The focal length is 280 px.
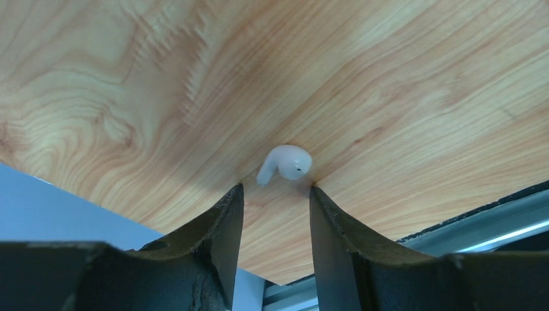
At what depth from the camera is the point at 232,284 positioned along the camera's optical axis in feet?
0.350

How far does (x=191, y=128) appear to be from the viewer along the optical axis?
0.409 feet

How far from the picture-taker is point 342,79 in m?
0.104

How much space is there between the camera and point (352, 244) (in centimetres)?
7.5

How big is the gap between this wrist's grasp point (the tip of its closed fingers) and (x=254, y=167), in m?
0.020

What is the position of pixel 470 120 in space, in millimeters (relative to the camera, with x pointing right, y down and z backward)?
(78, -15, -113)

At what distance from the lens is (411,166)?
0.133m

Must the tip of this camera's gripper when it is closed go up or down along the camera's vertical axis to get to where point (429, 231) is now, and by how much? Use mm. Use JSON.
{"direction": "down", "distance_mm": 34}

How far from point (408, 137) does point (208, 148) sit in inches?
3.57

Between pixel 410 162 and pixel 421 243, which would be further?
pixel 421 243

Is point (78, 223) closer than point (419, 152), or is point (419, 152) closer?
point (419, 152)

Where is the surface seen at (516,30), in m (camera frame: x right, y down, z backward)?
(0.076, -0.041, -0.089)

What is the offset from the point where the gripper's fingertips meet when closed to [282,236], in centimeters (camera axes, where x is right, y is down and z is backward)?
(0.3, 3.3, -3.2)

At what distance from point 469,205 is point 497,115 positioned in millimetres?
59

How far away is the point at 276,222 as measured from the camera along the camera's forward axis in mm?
170

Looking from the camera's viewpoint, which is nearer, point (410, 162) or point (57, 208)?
point (410, 162)

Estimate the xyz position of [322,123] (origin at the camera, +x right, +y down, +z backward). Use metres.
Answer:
(0.018, -0.015, -0.118)

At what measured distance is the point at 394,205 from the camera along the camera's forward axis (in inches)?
6.04

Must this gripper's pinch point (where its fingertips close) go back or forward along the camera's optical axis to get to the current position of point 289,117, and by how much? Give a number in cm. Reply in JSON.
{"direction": "back", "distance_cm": 3.2}

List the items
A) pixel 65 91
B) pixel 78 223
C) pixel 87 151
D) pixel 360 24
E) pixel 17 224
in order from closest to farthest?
pixel 360 24, pixel 65 91, pixel 87 151, pixel 17 224, pixel 78 223

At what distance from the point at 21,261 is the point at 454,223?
220 mm

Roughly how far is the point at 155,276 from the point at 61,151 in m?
0.132

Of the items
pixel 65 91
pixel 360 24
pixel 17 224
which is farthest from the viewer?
pixel 17 224

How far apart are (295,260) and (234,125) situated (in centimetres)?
12.4

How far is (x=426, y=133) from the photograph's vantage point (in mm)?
119

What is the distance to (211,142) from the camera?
13.0 centimetres

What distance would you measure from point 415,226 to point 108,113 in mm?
173
